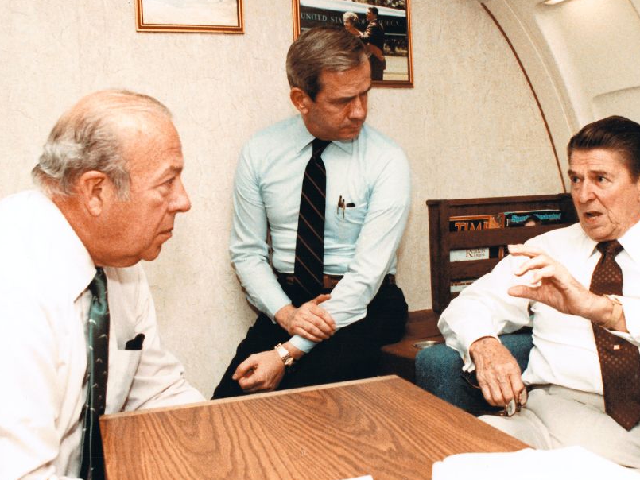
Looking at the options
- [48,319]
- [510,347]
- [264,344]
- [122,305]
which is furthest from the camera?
[264,344]

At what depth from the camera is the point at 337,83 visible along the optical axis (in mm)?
2487

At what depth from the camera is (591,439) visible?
1847mm

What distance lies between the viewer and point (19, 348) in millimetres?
1122

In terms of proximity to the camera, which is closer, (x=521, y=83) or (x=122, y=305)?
(x=122, y=305)

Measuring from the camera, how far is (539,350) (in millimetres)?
2193

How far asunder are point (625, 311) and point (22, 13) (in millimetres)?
2451

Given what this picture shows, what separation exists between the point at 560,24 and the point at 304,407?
2.48 m

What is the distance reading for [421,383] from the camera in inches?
86.9

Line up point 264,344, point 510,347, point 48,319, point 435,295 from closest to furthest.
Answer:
point 48,319, point 510,347, point 264,344, point 435,295

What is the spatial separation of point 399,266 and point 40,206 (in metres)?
2.11

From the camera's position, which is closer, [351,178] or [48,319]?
[48,319]

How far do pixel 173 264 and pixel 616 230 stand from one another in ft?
5.84

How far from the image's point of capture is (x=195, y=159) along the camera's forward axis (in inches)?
113

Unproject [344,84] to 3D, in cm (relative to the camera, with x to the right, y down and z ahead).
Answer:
(9, -60, 249)

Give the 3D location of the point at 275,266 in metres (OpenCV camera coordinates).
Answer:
(-0.19, 0.12, 2.83)

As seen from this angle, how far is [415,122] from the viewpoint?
128 inches

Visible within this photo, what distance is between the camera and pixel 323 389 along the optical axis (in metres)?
1.64

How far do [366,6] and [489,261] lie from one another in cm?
137

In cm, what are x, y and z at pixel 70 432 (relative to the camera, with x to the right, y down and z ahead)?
(-53, 41, 138)

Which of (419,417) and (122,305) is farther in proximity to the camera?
(122,305)

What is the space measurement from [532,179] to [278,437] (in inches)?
103

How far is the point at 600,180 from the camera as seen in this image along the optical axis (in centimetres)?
213
